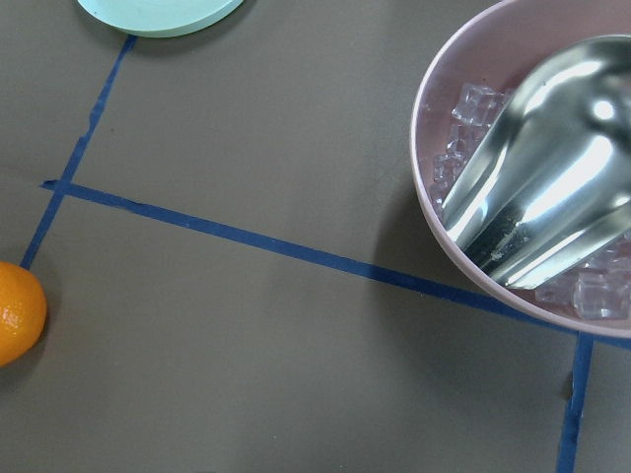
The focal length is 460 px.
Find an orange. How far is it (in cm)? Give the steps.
Pixel: (23, 300)
Edges: (23, 269), (23, 353)
Span in pixels = 353 − 269 = 84 px
True span ≈ 5.9 cm
Depth = focal length × true span / span in pixels = 460 × 5.9 / 84 = 32.3 cm
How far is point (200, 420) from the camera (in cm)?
31.2
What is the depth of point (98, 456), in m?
0.31
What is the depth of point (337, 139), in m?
0.36
